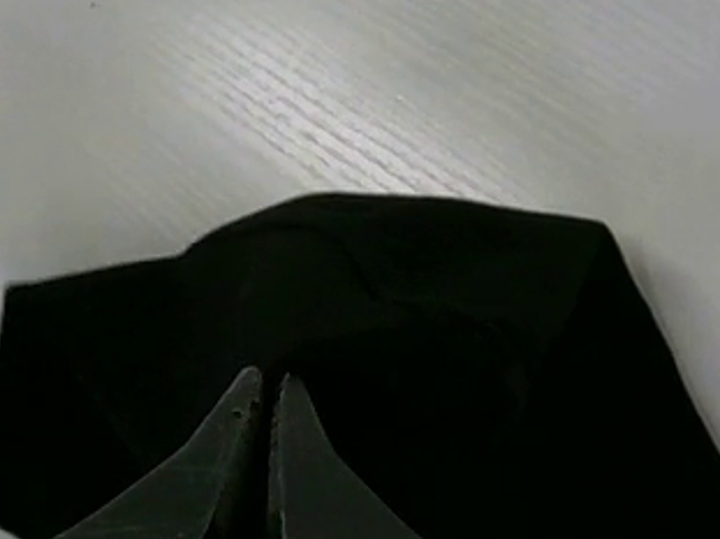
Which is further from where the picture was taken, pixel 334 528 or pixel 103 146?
pixel 103 146

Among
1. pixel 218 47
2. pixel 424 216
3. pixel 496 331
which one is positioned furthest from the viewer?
pixel 218 47

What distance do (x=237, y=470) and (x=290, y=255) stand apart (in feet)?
0.720

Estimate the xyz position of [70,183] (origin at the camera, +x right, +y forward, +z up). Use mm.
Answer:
(-122, 375, 36)

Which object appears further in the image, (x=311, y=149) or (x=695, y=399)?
(x=311, y=149)

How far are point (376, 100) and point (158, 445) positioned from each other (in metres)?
0.147

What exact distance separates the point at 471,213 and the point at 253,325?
0.276ft

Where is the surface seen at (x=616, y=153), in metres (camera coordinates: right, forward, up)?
(0.085, 0.307, 0.038)

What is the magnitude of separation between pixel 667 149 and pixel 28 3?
0.881ft

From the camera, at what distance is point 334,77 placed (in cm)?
33.9

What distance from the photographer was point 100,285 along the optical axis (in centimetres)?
35.4

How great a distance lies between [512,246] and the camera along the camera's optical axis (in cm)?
30.6

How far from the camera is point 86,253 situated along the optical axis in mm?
371

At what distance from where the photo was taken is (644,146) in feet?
0.999

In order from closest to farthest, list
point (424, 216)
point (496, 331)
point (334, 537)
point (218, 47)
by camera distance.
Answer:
1. point (334, 537)
2. point (496, 331)
3. point (424, 216)
4. point (218, 47)

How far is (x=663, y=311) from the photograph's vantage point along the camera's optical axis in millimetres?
301

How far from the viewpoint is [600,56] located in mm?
310

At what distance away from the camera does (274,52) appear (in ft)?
1.141

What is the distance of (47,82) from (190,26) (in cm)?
7.1

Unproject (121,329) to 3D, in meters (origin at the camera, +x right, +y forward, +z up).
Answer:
(-0.090, 0.339, -0.023)

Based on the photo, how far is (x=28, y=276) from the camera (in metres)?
0.380

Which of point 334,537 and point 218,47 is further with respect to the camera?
point 218,47

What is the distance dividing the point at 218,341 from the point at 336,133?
0.089 m
